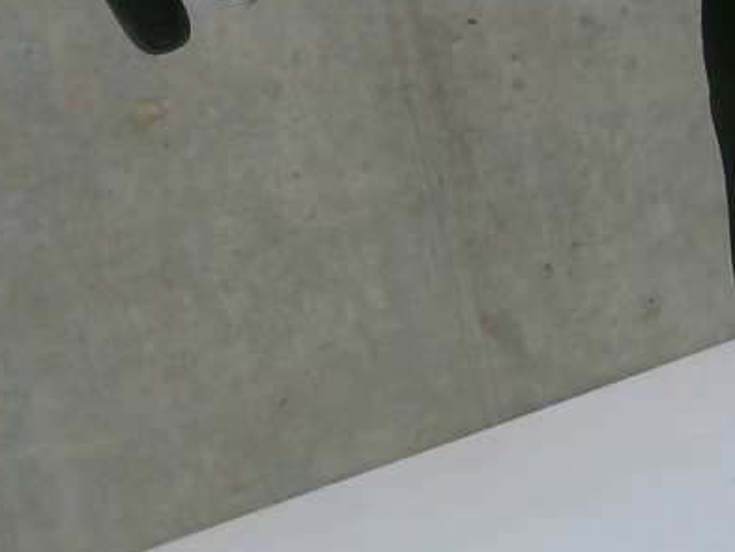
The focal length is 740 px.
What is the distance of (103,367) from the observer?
73.2cm

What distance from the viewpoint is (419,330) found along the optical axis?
775 millimetres

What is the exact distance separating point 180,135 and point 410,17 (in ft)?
0.82

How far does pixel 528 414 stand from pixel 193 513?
360 mm

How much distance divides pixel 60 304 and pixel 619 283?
0.57m

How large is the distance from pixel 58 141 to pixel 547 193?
1.570 feet

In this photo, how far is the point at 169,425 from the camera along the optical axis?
0.75 metres

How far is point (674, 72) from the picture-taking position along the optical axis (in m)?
0.77

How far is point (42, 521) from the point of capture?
74.8cm

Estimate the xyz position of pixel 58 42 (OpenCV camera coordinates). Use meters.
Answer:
(-0.275, -0.210, 0.678)

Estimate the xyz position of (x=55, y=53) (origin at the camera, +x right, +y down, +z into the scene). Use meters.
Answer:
(-0.278, -0.200, 0.679)

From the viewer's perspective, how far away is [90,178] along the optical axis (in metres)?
0.70

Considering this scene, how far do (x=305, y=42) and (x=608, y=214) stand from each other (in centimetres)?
37.1

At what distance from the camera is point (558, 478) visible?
0.66 metres

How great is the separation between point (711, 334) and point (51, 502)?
2.365ft

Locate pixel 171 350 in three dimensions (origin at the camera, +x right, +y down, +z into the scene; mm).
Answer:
(-187, 71, 739)

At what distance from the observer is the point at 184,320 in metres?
0.74

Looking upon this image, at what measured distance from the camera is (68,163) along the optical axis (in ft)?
2.29
